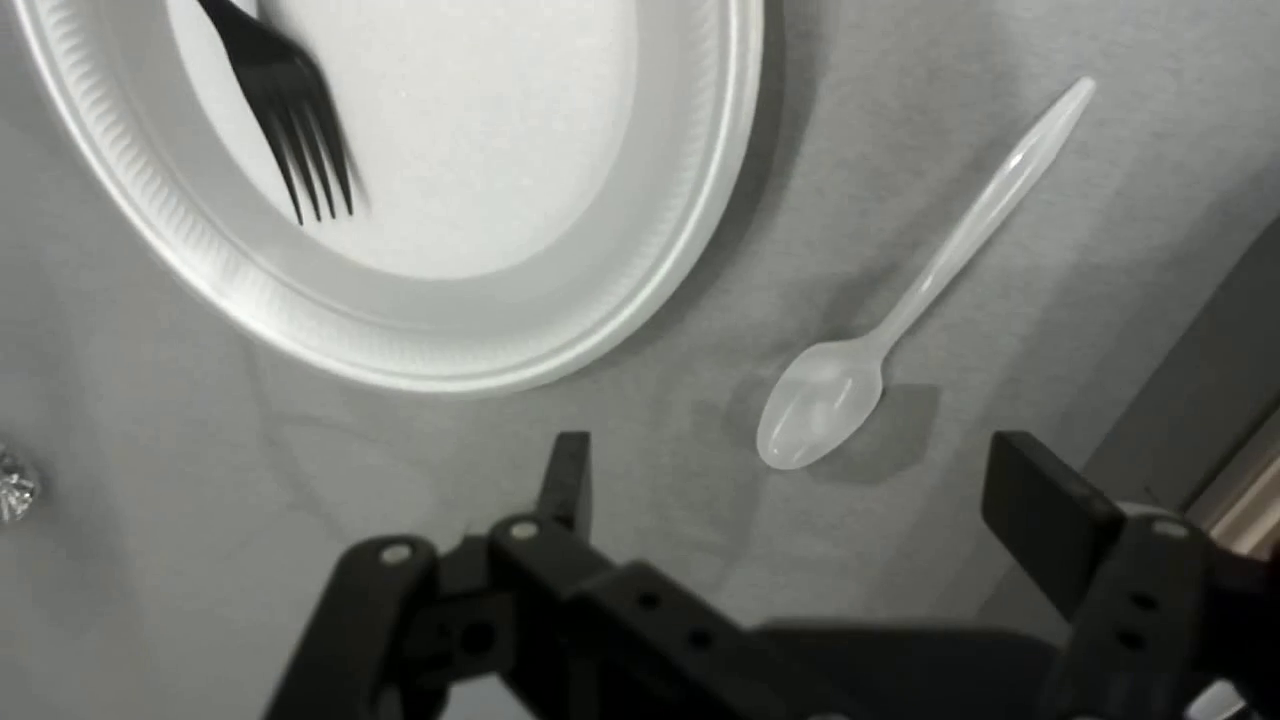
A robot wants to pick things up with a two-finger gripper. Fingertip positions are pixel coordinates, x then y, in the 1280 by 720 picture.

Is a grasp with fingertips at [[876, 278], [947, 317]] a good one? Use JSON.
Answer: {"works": true}

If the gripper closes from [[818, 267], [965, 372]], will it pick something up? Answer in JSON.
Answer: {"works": true}

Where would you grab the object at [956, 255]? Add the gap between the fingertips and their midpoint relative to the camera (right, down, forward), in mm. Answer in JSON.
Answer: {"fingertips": [[850, 297], [923, 346]], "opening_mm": 28, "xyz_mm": [75, -12, 225]}

